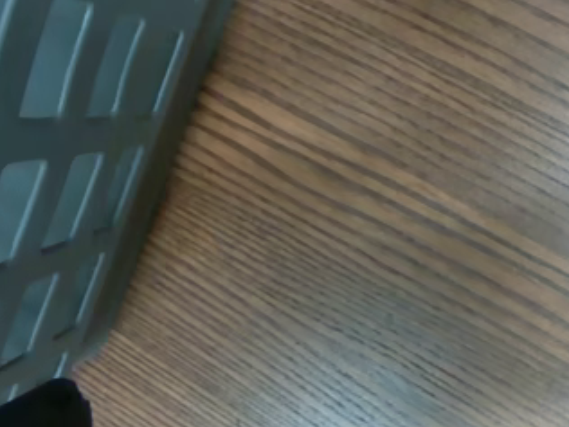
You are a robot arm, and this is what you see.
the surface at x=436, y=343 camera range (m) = 0.208
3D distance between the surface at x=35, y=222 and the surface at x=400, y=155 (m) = 0.115
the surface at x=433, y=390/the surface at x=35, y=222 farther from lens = surface at x=433, y=390
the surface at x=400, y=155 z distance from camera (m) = 0.206
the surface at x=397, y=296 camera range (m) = 0.212
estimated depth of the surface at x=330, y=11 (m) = 0.210
